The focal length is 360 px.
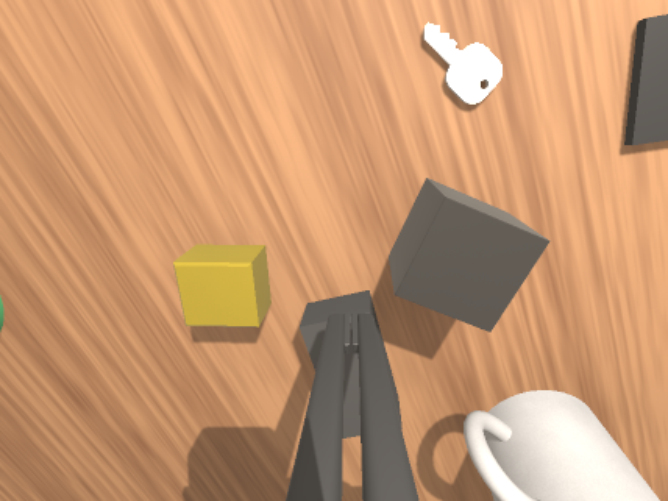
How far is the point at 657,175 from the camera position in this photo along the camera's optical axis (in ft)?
0.536

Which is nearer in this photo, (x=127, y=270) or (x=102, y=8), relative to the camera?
(x=102, y=8)

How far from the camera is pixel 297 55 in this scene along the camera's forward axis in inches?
6.31

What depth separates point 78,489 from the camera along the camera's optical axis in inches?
10.95

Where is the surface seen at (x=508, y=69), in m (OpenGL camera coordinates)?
(0.078, 0.080, -0.154)

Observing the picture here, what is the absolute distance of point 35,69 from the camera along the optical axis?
17.3cm

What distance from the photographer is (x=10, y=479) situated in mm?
280

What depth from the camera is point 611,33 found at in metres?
0.146

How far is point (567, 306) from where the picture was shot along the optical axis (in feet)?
0.627

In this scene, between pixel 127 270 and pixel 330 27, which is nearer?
pixel 330 27

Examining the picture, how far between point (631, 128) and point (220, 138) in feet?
0.626

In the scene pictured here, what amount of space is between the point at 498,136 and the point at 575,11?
0.056 metres

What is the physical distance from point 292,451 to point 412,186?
0.197 meters

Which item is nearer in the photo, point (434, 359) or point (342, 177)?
point (342, 177)

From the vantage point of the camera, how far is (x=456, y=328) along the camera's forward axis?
7.95 inches

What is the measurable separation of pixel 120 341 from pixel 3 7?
0.176 meters

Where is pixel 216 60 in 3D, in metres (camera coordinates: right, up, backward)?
(-0.053, 0.086, -0.164)
